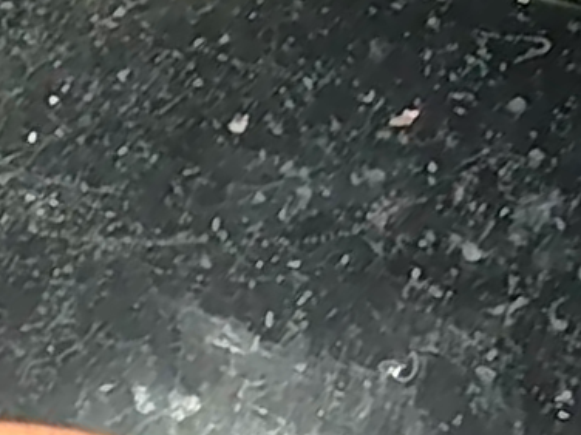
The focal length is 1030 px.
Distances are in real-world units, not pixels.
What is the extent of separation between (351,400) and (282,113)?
0.107 metres

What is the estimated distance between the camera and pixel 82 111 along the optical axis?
0.353 metres

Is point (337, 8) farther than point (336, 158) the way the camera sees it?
Yes

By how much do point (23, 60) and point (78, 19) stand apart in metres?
0.026

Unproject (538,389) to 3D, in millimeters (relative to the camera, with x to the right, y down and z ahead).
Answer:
(71, 49, 291)

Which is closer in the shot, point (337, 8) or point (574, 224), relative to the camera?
point (574, 224)

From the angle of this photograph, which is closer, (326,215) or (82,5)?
(326,215)

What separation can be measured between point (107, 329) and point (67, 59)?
0.112 m

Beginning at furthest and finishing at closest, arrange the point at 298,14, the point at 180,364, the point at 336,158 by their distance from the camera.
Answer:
1. the point at 298,14
2. the point at 336,158
3. the point at 180,364

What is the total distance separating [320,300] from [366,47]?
104 mm

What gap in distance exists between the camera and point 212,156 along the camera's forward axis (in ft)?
1.114

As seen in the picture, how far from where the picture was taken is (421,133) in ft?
1.121

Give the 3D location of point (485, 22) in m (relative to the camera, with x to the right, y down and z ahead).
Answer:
(0.070, -0.070, 0.367)

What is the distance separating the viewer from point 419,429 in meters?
0.284

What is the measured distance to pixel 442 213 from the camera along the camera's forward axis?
32.5cm

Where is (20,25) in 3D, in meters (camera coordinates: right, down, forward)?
(-0.099, -0.070, 0.378)

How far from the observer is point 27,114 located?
1.163 feet

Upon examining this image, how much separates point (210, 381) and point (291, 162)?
0.267 feet

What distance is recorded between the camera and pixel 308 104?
1.146 ft

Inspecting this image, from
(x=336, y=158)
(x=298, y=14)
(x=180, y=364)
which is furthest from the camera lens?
(x=298, y=14)

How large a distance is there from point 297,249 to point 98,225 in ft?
0.210

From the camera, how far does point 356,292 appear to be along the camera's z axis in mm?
309

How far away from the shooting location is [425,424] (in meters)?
0.285
